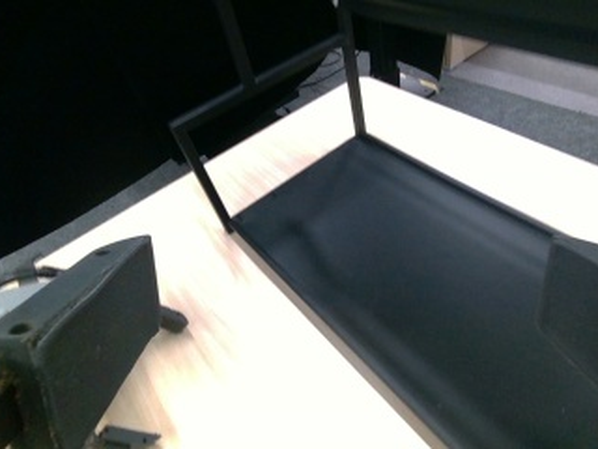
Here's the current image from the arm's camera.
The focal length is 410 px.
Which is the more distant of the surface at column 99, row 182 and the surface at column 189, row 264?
The surface at column 99, row 182
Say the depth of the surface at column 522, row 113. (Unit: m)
Around 1.538 m
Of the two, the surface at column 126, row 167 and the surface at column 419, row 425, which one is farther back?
The surface at column 126, row 167
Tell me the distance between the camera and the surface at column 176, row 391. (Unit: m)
Around 0.306 m
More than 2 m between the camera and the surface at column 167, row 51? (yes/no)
No
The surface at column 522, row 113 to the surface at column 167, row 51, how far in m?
Around 1.295 m
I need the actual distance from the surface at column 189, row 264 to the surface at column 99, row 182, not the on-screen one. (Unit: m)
Around 0.996 m
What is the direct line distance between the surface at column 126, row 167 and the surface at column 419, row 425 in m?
Around 1.224 m
